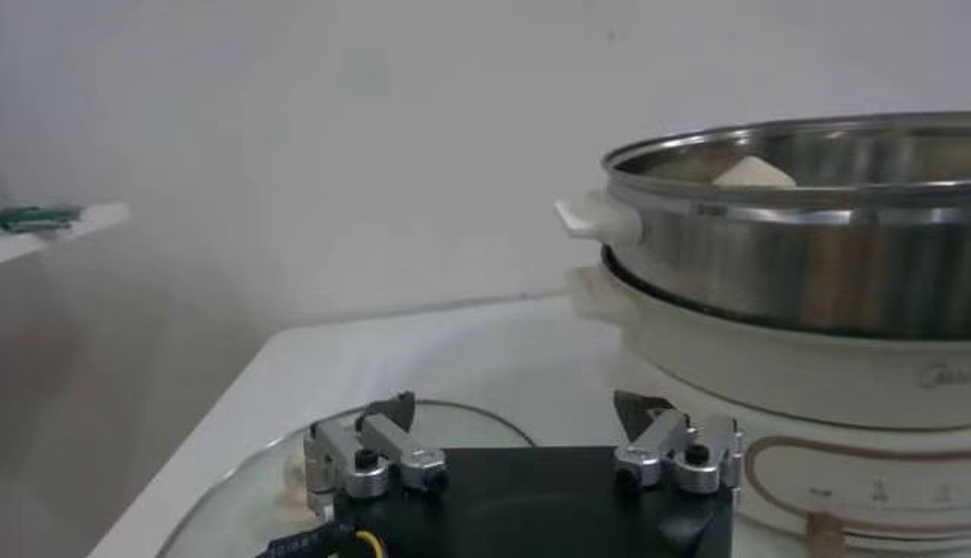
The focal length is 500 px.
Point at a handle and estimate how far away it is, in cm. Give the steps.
Pixel: (598, 217)
Opposite edges: (559, 217), (639, 217)
Size in pixels = 639 − 559 = 80 px
Physical size ≈ 5.3 cm
Depth = focal length × physical size ÷ size in pixels = 500 × 5.3 ÷ 80 = 33.1 cm
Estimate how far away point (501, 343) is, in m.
0.58
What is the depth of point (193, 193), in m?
0.64
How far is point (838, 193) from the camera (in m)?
0.22
